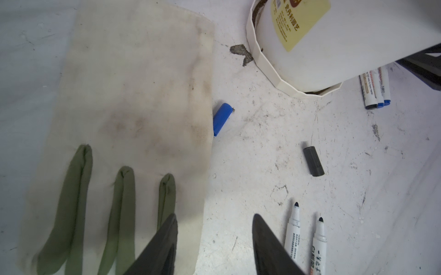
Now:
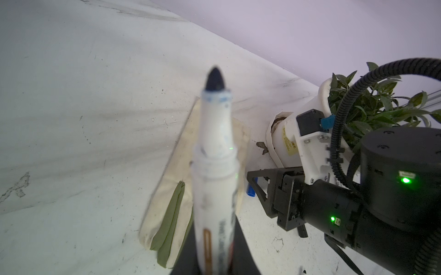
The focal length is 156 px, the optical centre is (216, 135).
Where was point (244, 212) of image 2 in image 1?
[221, 165]
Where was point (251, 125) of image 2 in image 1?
[217, 16]
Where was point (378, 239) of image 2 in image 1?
moved
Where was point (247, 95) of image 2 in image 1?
out of view
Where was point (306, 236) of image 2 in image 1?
[321, 173]
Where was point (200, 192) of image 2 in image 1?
moved
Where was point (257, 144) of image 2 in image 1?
[231, 49]
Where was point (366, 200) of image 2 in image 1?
moved
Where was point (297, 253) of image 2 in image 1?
[308, 197]
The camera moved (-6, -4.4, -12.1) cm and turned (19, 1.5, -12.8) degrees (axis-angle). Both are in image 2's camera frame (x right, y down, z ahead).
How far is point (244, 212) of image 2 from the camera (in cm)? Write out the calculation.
Match in image 1: (221, 165)
Lens distortion: small
With the camera's turn undone = (221, 165) rotated by (-19, -1.5, 12.8) degrees = (203, 224)
Disparity in x = 203 - 244 = -41 px
Pixels from centre = 203 - 216 = -13 px
Depth = (focal length * move right - pixels from centre * move ahead) / disparity = (156 * (-6) - (-13) * (-12.1)) / (-41) = (-936 - 157.3) / (-41) = -1093.3 / (-41) = 26.7 cm
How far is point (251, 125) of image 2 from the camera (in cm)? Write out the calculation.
Match in image 1: (217, 16)
Lens distortion: small, but non-square pixels can throw off triangulation
Estimated depth ≈ 34.9 cm
